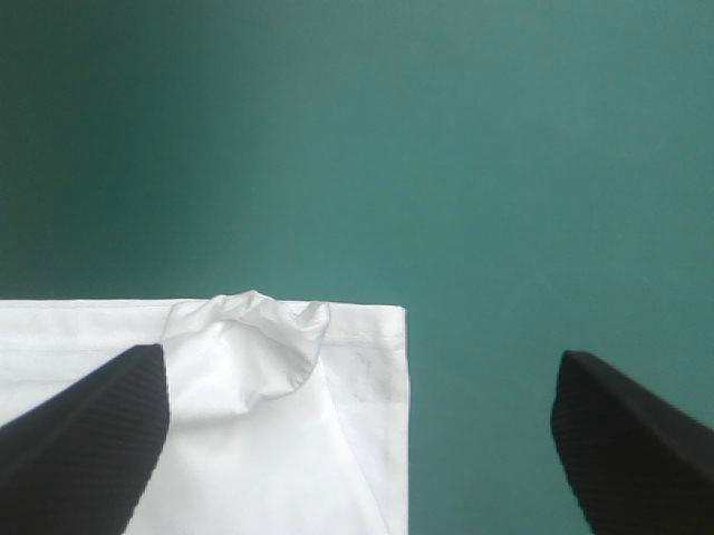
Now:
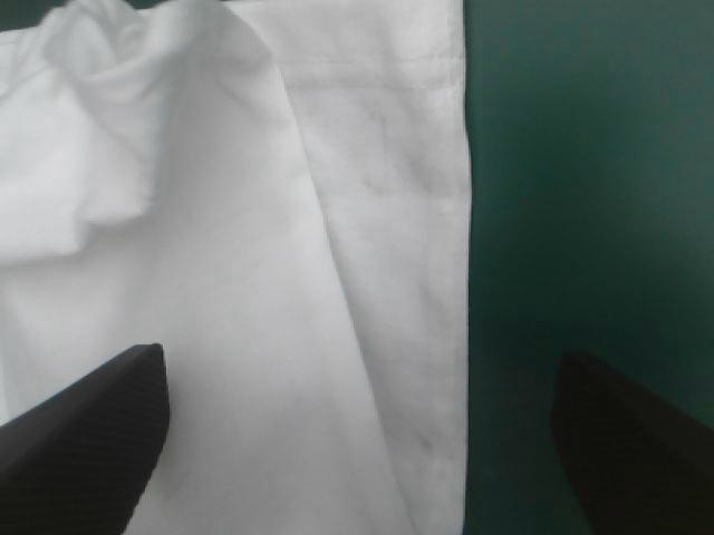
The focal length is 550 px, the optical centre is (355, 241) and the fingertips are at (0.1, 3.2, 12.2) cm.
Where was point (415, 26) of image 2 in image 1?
[390, 322]
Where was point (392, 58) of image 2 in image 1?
[379, 335]
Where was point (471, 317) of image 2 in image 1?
[409, 468]
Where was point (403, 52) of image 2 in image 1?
[385, 333]
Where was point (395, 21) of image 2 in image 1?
[382, 319]
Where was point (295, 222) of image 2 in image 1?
[322, 413]
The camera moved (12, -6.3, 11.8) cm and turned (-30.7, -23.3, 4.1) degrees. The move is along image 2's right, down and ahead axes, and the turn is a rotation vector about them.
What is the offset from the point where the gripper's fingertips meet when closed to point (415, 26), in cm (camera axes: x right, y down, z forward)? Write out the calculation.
Same point in image 1: (390, 322)
Lens distortion: small
Corrected for the turn = (390, 322) rotated by (30.7, 23.3, -4.1) degrees = (648, -12)
Shift in x = 648 - 415 = 233 px
Pixels from centre = 648 - 355 = 293 px
Depth = (focal length × move right - pixels from centre × move ahead) / shift = (550 × 12 - 293 × 11.8) / 233 = (6600 - 3457.4) / 233 = 3142.6 / 233 = 13.5 cm
Right of the camera = (x - centre x) × depth / focal length = (415 - 355) × 13.5 / 550 = 1.5 cm
Down from the camera = (y - centre y) × depth / focal length = (26 - 241) × 13.5 / 550 = -5.3 cm
From the fingertips = (right, down, depth) - fingertips = (1.5, -5.3, 13.5) - (0.1, 3.2, 12.2) = (1.4, -8.5, 1.3) cm
Would closing now pinch that exact spot? no
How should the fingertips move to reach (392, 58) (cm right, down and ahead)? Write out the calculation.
Same point in image 1: (379, 335)
Lens distortion: small
Corrected for the turn = (379, 335) rotated by (30.7, 23.3, -4.1) degrees = (632, 6)
Shift in x = 632 - 392 = 240 px
Pixels from centre = 632 - 355 = 277 px
Depth = (focal length × move right - pixels from centre × move ahead) / shift = (550 × 12 - 277 × 11.8) / 240 = (6600 - 3268.6) / 240 = 3331.4 / 240 = 13.9 cm
Right of the camera = (x - centre x) × depth / focal length = (392 - 355) × 13.9 / 550 = 0.9 cm
Down from the camera = (y - centre y) × depth / focal length = (58 - 241) × 13.9 / 550 = -4.6 cm
From the fingertips = (right, down, depth) - fingertips = (0.9, -4.6, 13.9) - (0.1, 3.2, 12.2) = (0.8, -7.8, 1.7) cm
Would closing now pinch that exact spot? no
